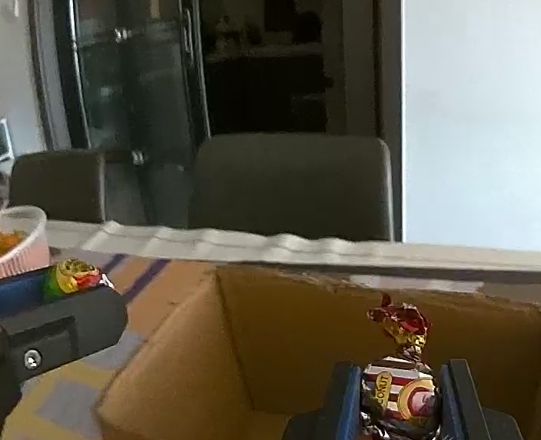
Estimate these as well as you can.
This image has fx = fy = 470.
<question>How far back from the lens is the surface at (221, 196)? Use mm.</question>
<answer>about 838 mm</answer>
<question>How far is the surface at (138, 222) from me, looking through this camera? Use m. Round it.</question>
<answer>about 2.10 m</answer>
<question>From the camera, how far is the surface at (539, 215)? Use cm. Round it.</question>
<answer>about 124 cm</answer>
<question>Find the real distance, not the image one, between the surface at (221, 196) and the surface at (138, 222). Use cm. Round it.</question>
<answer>about 136 cm</answer>
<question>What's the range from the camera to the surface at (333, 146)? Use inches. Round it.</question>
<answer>about 30 in</answer>
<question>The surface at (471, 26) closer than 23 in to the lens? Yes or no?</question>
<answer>no</answer>
